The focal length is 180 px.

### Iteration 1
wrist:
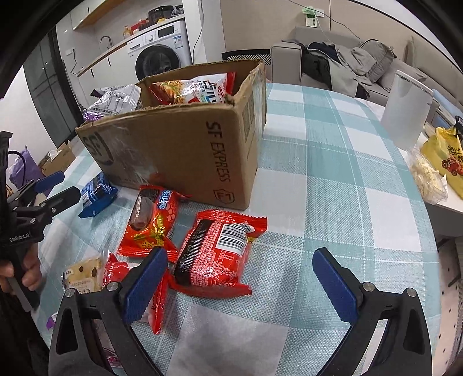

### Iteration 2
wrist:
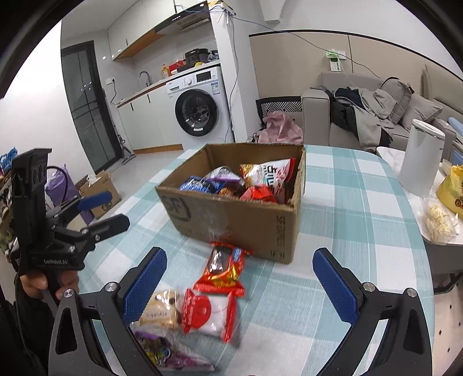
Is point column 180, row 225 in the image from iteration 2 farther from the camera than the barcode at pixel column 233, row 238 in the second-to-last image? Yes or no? Yes.
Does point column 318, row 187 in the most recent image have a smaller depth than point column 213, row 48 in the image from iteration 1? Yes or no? Yes.
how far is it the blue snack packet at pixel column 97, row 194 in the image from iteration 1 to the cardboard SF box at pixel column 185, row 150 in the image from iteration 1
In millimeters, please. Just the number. 163
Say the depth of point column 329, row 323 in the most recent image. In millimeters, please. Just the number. 161
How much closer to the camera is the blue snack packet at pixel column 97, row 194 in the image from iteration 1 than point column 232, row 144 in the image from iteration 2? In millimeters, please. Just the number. 165
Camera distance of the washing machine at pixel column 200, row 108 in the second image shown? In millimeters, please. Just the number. 1694
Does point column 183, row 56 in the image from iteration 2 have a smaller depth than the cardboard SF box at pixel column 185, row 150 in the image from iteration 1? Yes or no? No.
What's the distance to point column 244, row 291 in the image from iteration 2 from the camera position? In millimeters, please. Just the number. 211
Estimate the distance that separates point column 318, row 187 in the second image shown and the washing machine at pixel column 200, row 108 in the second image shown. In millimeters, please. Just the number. 1738
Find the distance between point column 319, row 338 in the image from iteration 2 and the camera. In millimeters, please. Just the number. 150
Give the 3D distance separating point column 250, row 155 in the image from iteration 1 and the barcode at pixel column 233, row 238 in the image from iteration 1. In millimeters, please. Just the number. 72
